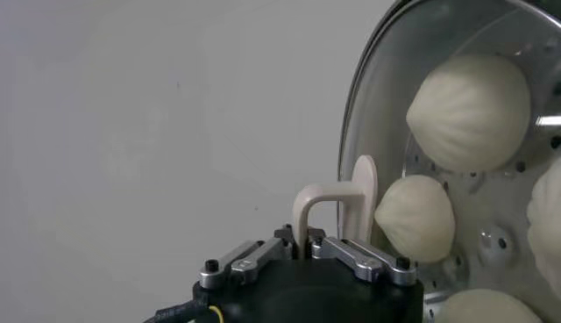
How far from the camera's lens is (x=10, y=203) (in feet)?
1.697

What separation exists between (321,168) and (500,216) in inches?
14.12

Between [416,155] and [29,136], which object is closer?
[416,155]

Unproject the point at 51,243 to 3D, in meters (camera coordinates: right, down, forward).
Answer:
(-0.432, 0.147, 0.530)

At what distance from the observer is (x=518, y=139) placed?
0.164m

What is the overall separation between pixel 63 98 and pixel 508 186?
0.628m

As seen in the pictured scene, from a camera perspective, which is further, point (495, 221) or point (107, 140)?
point (107, 140)

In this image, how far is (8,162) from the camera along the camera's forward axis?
508 millimetres

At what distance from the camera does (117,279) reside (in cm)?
54.4

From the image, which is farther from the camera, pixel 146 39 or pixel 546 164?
pixel 146 39

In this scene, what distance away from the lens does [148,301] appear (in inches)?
21.72

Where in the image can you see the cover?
(386,105)

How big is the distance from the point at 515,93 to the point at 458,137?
0.037 m

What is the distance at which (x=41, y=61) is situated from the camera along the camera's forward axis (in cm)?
48.7

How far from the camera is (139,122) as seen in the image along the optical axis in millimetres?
509

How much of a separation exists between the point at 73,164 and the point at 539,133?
2.069 ft

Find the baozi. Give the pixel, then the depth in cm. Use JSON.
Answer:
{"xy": [472, 112], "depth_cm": 16.5}

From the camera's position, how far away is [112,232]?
1.747 feet

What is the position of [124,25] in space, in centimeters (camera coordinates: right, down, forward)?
(-27.0, -23.7, 48.6)
